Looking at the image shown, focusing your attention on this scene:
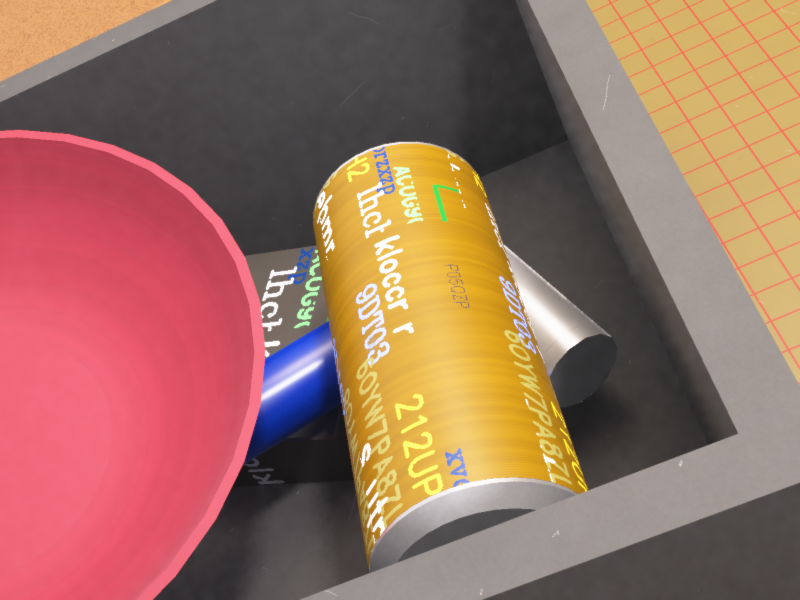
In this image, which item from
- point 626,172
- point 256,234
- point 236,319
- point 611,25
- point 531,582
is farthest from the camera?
point 611,25

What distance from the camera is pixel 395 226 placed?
30.9 centimetres

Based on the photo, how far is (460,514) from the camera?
9.62 inches

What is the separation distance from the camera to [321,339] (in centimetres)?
36.2

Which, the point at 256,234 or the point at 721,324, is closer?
the point at 721,324

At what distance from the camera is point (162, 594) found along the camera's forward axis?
391 millimetres

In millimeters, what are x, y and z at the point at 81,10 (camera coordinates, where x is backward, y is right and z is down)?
(-2112, -577, -524)

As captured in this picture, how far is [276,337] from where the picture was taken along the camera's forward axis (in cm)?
41.0

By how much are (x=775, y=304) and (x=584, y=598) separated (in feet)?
0.618

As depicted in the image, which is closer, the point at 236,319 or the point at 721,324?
the point at 721,324

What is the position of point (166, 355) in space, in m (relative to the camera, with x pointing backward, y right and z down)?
(-0.349, -0.070, 0.017)

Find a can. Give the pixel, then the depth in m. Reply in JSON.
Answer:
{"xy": [434, 355], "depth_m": 0.273}

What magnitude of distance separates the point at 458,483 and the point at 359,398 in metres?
0.044

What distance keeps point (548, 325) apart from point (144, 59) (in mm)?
169

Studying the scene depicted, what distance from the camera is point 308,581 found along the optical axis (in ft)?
1.221

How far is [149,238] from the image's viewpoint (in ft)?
1.168

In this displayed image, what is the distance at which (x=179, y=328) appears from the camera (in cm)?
34.7

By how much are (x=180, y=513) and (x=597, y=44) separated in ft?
0.536
